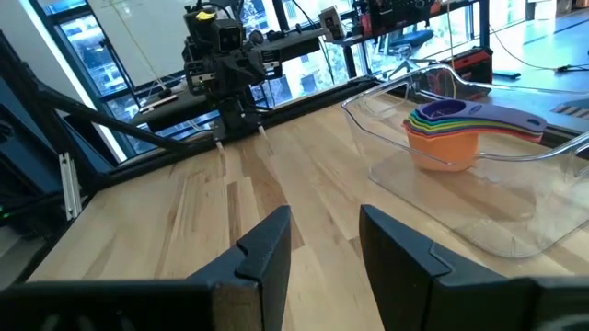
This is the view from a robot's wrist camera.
Centering the tool tip on the handle at (x=446, y=109) calls for a sideways translation of 16.8 cm right.
Only counting the approach direction, the handle at (x=446, y=109) is forward of the fingertip plane by 27.0 cm.
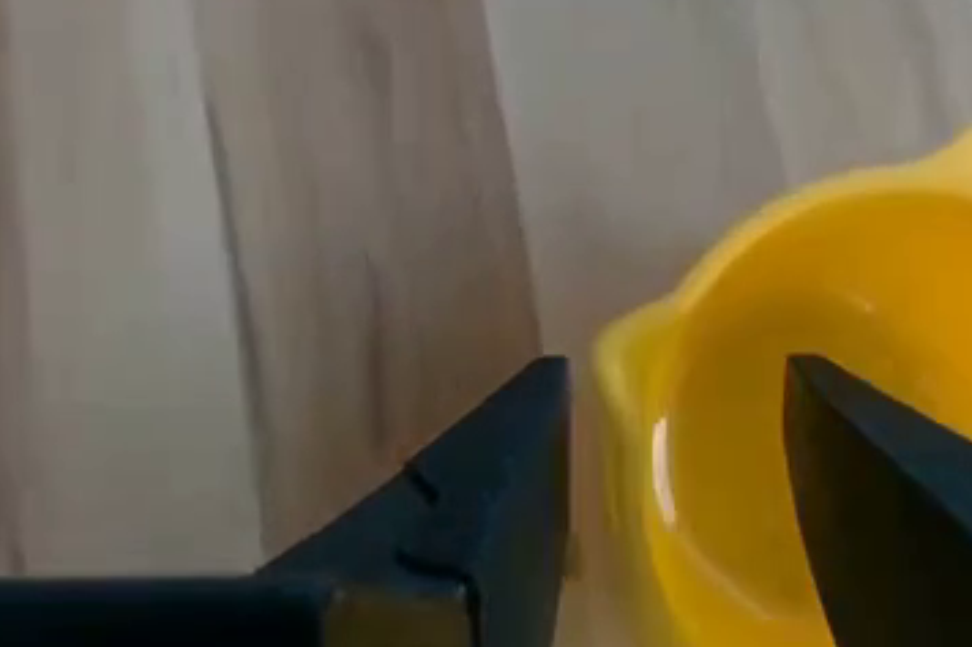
Centering the tool tip on the yellow cup at (x=929, y=268) calls for a sideways translation of 3.4 cm right.
Only counting the approach direction, the yellow cup at (x=929, y=268) is forward of the fingertip plane by 1.8 cm.
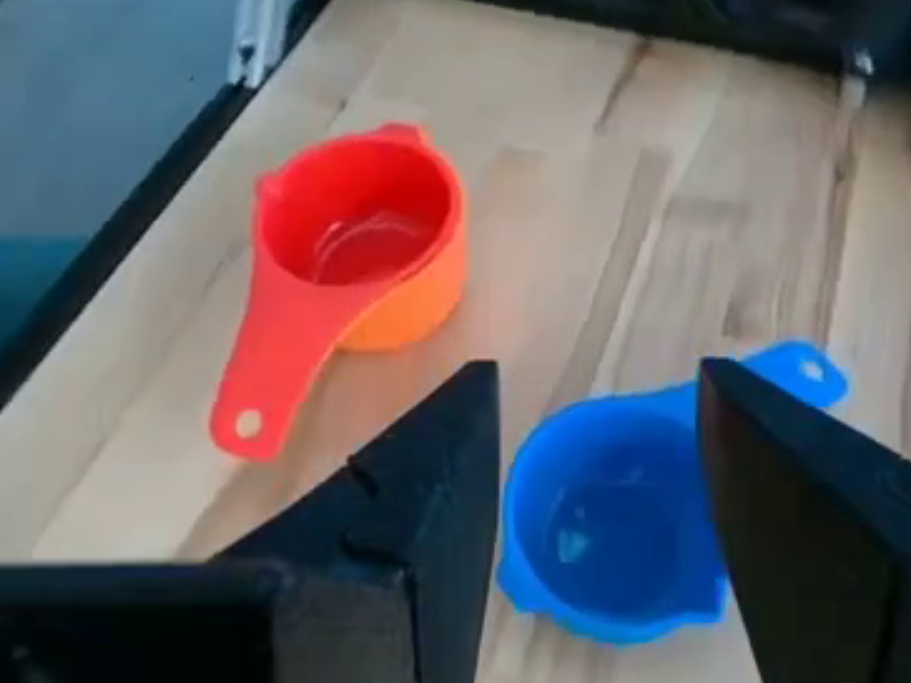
Centering the tool tip on the blue cup at (x=611, y=566) calls for a sideways translation of 1.7 cm right.
Only counting the approach direction, the blue cup at (x=611, y=566) is forward of the fingertip plane by 13.0 cm.
